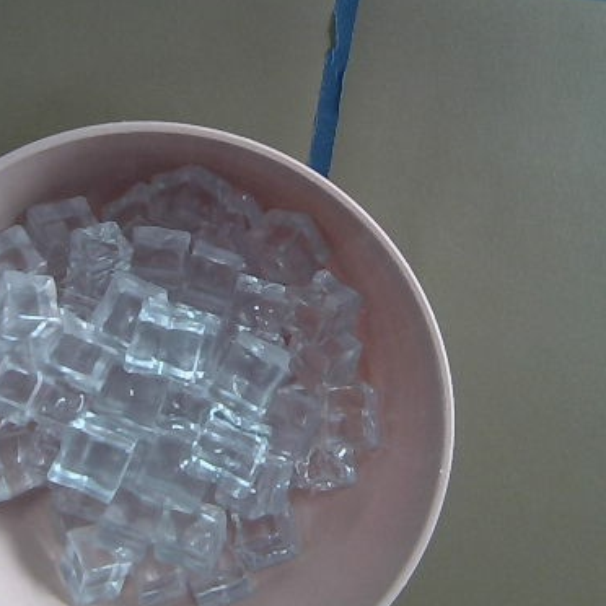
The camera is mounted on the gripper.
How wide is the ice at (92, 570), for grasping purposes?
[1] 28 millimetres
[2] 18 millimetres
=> [1]
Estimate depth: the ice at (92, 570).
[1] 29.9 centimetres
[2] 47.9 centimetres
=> [1]
